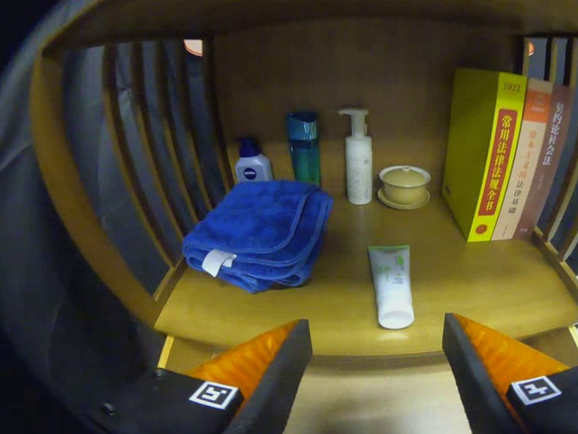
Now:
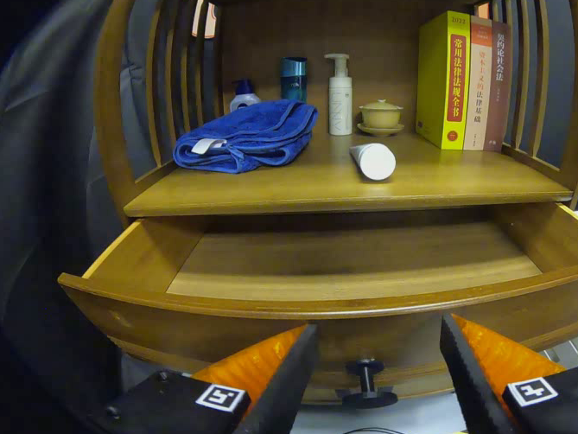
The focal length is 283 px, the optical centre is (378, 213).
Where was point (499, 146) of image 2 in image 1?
[530, 233]
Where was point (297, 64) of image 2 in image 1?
[306, 125]
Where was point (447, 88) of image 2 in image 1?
[484, 179]
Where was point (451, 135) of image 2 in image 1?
[480, 228]
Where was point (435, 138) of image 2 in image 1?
[462, 225]
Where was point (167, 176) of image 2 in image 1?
[181, 279]
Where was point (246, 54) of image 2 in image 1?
[245, 103]
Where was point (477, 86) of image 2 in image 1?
[519, 174]
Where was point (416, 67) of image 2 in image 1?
[447, 119]
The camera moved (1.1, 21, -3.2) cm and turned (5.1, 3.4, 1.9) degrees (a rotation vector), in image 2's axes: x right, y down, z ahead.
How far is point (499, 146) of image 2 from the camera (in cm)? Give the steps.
Match in image 1: (530, 233)
Lens distortion: too large to triangulate
Depth ≈ 47.6 cm
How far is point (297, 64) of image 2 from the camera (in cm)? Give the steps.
Match in image 1: (306, 125)
Lens distortion: too large to triangulate
Depth ≈ 45.2 cm
